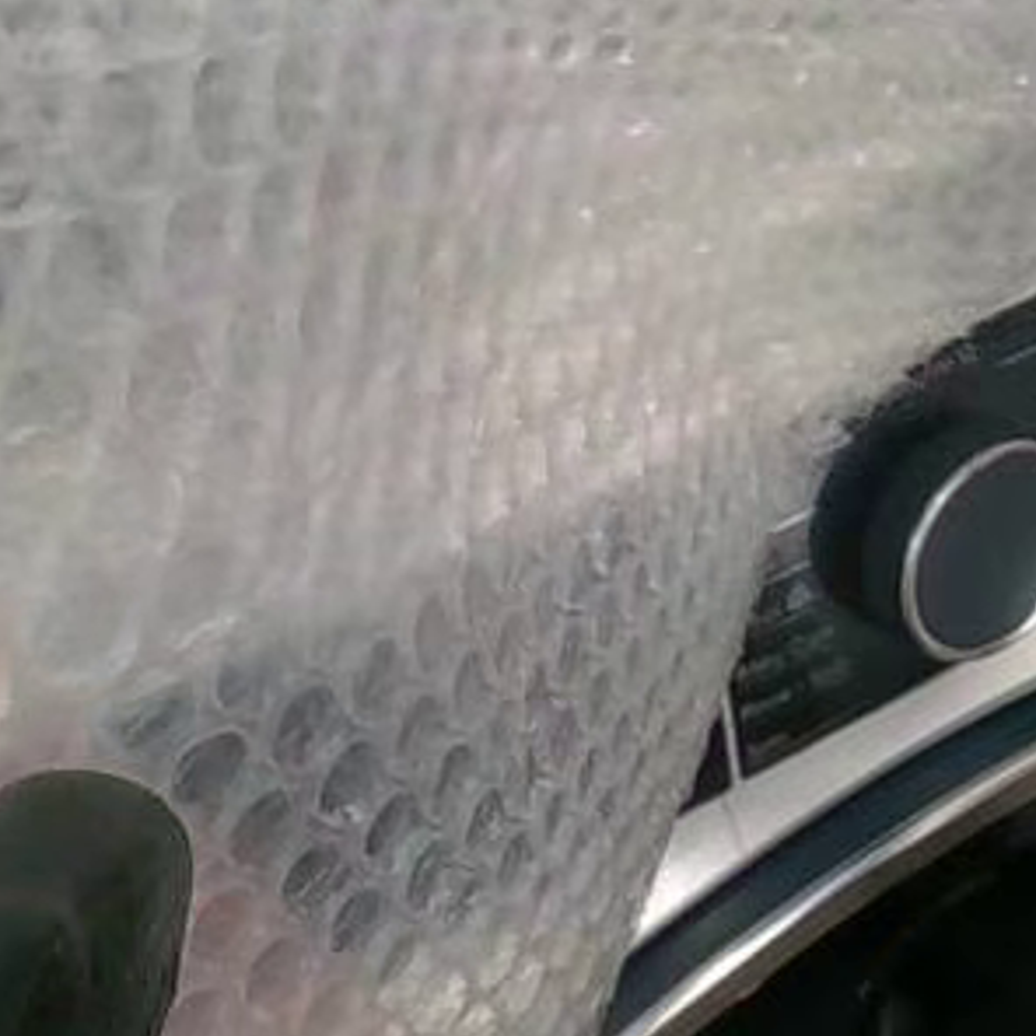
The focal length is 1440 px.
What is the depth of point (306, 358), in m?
0.131
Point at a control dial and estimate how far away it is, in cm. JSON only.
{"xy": [946, 523], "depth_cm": 28.3}
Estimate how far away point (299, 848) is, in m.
0.139
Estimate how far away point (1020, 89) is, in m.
0.218
